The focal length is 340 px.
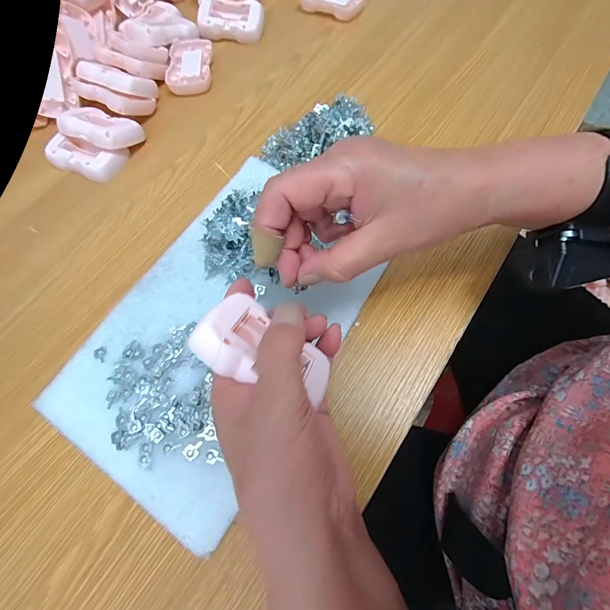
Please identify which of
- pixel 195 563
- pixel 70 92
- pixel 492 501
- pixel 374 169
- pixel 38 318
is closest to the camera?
pixel 374 169

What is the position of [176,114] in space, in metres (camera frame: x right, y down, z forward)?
(-0.159, -0.234, 0.421)

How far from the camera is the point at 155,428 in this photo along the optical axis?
261mm

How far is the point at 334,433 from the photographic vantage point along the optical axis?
8.06 inches

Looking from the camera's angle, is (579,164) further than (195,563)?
No

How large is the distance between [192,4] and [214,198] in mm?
400

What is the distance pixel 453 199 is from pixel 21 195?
44.8cm

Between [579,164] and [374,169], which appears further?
[579,164]

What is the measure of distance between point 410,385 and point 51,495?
28.6 centimetres

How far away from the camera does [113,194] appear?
37.4 cm

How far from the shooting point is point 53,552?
0.797 feet

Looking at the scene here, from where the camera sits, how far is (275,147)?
37.4cm

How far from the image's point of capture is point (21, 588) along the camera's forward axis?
0.777 ft

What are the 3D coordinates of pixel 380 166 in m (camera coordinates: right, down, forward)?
(0.039, -0.072, 0.178)

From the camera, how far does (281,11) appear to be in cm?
51.5

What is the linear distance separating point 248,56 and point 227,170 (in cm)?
20.5

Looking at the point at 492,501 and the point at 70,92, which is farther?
the point at 70,92

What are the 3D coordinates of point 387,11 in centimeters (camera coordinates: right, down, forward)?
(11.9, -42.4, 49.3)

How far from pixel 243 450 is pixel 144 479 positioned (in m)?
0.13

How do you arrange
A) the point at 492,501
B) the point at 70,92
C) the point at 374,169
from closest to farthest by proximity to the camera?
the point at 374,169 → the point at 492,501 → the point at 70,92

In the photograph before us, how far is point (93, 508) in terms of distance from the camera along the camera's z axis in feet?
0.83

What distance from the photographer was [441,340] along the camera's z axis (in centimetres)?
28.7

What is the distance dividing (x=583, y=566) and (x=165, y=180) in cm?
45.7
